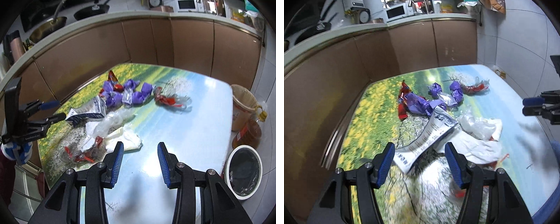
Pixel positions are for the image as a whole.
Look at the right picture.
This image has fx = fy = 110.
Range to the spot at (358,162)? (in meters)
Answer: That's 0.197 m.
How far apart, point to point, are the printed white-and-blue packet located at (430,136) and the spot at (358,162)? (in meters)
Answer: approx 0.176 m
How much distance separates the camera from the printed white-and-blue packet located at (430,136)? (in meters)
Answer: The depth is 0.189 m.
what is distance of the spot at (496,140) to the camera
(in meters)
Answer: Around 0.149 m.
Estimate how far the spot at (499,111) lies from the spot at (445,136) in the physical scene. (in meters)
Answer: Estimated: 0.172 m.
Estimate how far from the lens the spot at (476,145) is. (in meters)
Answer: It's roughly 0.161 m from the lens.
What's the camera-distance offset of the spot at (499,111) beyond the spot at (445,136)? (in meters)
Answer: Just about 0.040 m.
